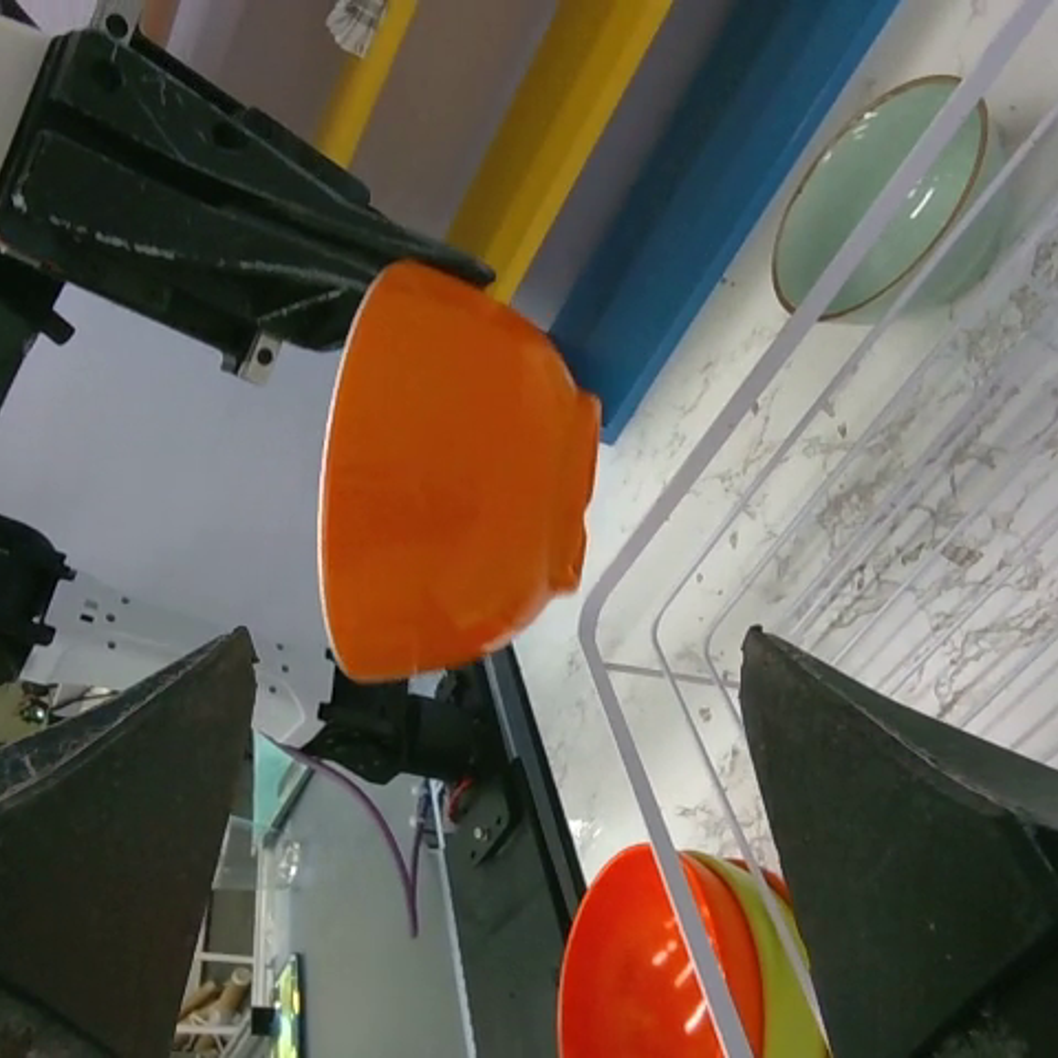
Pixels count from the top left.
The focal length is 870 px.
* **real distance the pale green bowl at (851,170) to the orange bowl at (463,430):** 35.7 centimetres
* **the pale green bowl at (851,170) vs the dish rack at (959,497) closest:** the dish rack
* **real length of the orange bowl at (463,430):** 9.9 centimetres
